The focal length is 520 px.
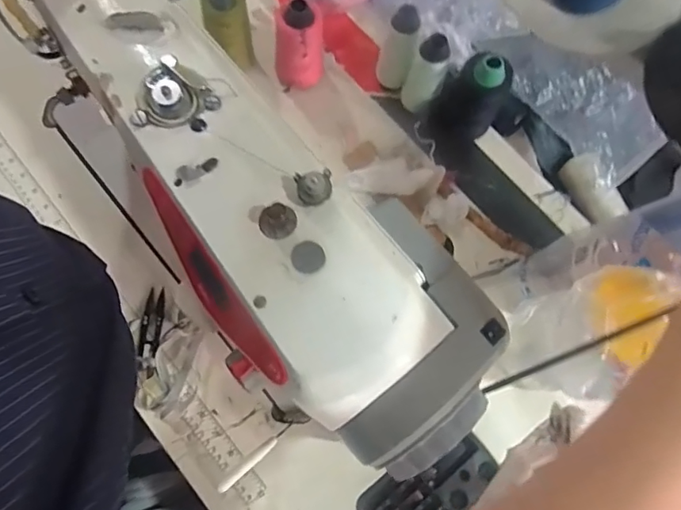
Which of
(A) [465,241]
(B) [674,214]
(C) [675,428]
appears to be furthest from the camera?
(A) [465,241]

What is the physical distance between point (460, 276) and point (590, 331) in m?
0.10

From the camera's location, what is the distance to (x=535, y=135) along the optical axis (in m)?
0.68

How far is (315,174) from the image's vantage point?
1.213ft

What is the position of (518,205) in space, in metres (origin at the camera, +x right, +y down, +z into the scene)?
(0.219, -0.060, 0.651)

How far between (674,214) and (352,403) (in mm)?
243

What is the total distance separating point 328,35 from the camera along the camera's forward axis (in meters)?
0.70

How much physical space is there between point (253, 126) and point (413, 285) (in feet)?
0.56

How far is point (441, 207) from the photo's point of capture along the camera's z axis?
0.62 m

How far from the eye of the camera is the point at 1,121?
2.108 ft

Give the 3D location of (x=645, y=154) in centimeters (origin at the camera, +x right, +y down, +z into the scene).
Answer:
(36.3, -11.9, 63.4)

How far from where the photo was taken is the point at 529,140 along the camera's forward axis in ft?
2.23

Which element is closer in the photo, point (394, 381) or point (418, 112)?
point (394, 381)

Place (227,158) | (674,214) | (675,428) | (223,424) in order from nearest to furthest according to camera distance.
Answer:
(675,428) < (674,214) < (227,158) < (223,424)

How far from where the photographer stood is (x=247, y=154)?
39.2 cm

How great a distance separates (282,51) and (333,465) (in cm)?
45.3

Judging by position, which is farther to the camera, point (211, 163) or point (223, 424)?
point (223, 424)

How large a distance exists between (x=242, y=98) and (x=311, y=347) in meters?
0.20

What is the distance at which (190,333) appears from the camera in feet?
1.83

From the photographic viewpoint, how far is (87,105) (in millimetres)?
616

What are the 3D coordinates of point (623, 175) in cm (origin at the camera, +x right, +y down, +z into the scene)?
(32.9, -9.2, 62.0)

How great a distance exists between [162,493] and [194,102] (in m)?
0.58
